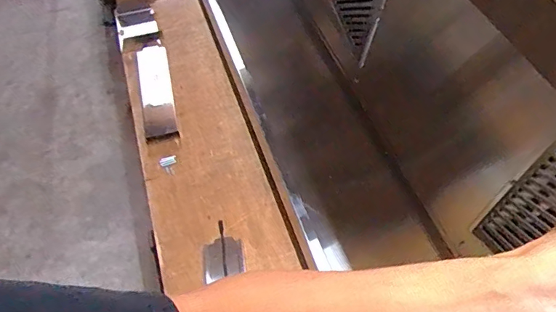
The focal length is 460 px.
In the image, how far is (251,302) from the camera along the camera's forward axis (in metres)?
0.362

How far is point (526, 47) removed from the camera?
139.9 cm

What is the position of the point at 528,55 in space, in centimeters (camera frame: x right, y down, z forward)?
(75.5, -30.3, 138.9)

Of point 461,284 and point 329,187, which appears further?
point 329,187

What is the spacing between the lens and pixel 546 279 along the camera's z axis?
0.298 m

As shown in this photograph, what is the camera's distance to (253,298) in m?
0.364

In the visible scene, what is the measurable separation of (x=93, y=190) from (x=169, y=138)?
914 millimetres

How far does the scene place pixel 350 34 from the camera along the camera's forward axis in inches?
38.58

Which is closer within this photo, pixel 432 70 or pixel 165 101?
pixel 165 101

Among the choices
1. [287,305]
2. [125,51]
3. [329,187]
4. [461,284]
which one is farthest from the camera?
[329,187]

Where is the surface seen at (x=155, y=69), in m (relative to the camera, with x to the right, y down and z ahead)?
(-0.300, -0.213, 1.128)

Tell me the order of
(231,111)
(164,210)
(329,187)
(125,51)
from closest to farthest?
(164,210), (231,111), (125,51), (329,187)

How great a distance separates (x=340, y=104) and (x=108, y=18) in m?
1.375

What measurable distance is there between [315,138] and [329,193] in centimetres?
20.8

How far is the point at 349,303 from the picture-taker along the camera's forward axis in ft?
1.130

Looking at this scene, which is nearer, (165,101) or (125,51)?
(165,101)

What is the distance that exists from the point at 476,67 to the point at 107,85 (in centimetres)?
153.1

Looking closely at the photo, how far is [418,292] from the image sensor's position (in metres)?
0.332

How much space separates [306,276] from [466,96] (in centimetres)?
123.8

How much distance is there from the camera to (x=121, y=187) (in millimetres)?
1754

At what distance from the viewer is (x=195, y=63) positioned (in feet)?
3.778

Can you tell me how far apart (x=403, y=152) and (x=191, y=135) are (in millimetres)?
797

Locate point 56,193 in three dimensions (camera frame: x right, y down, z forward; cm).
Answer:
(-85.0, 14.4, 176.2)
